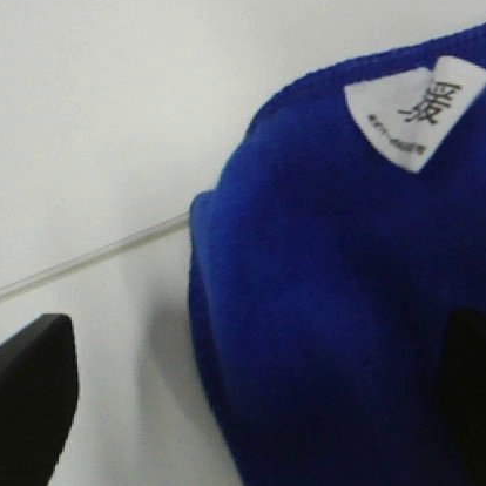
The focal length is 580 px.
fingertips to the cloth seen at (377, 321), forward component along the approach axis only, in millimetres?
Roughly 13 millimetres

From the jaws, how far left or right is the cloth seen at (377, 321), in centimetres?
Right 2.8 centimetres

